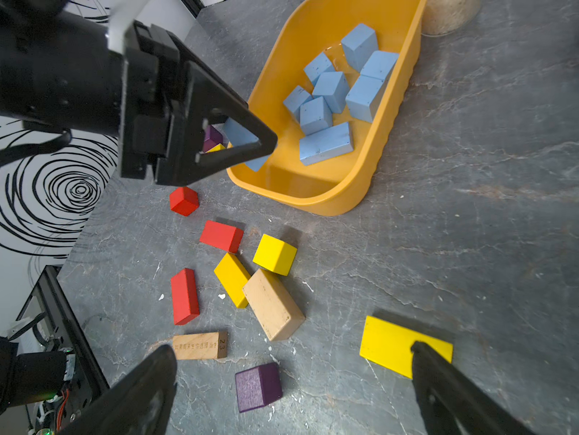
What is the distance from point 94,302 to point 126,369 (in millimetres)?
164

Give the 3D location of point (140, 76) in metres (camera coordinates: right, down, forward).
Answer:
(-0.071, -0.063, 0.116)

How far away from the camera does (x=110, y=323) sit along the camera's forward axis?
1.292ft

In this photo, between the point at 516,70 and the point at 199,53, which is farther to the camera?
the point at 199,53

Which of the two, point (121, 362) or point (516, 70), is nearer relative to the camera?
point (516, 70)

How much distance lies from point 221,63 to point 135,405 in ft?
1.780

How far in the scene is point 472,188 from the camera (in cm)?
20.3

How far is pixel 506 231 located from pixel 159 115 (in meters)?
0.249

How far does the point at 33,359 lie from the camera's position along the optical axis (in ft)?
1.180

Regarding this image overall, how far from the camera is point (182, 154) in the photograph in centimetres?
14.3

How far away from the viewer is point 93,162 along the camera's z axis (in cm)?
60.2

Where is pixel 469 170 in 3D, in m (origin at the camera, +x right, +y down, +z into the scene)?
(0.157, -0.038, 0.209)

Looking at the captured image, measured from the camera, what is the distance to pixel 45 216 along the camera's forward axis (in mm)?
564

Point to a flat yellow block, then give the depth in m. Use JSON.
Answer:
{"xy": [389, 343], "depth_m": 0.185}

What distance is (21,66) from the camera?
0.363 ft

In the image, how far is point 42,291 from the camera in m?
0.549

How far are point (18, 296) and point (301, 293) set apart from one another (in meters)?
0.723

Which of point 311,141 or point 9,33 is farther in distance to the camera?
point 311,141

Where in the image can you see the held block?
(239, 133)
